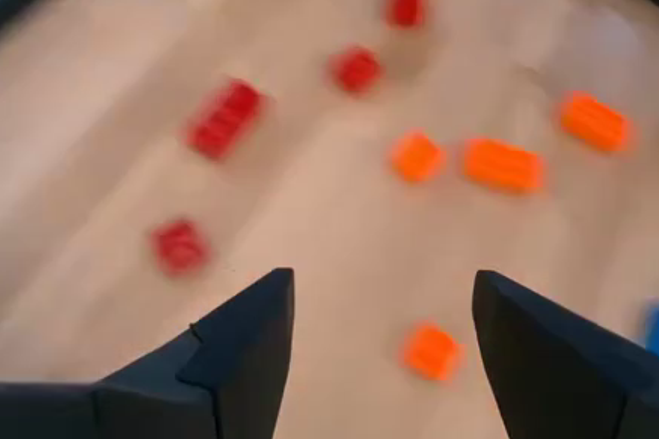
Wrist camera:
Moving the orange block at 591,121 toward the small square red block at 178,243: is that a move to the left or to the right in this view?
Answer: left
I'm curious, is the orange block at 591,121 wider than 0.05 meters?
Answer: nope
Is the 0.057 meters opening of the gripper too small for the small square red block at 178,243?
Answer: nope
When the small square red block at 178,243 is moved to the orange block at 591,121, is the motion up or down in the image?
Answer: up
